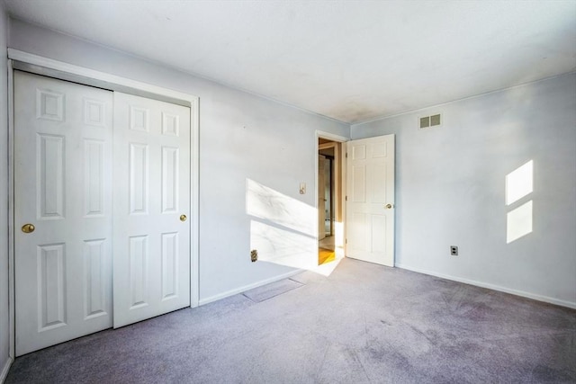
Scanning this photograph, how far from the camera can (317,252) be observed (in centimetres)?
398

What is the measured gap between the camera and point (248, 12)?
1756 mm

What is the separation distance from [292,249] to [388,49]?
2.59m

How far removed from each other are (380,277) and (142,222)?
298cm

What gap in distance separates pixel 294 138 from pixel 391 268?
2.42 meters

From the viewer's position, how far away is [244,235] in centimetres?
306

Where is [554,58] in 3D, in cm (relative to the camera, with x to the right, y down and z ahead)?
(241, -121, 236)

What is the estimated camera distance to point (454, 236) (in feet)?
11.4

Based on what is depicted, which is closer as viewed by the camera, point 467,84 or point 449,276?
point 467,84

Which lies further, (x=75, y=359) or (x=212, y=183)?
(x=212, y=183)

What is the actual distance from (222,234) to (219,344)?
112 centimetres

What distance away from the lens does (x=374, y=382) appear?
163cm

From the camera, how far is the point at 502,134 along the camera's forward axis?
3.09 meters

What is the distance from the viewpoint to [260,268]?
3.24 m

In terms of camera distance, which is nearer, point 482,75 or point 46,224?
point 46,224

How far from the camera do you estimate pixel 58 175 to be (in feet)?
6.61

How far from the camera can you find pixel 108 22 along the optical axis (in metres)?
1.85

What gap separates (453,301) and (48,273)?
12.3 ft

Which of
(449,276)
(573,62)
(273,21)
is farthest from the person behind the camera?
(449,276)

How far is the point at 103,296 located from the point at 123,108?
1.62 m

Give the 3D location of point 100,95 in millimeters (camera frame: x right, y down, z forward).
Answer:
(-1588, -815, 2211)

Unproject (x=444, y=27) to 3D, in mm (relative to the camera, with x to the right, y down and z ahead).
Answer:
(1138, -1201, 1905)

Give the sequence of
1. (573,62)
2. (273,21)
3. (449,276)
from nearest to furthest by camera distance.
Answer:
1. (273,21)
2. (573,62)
3. (449,276)
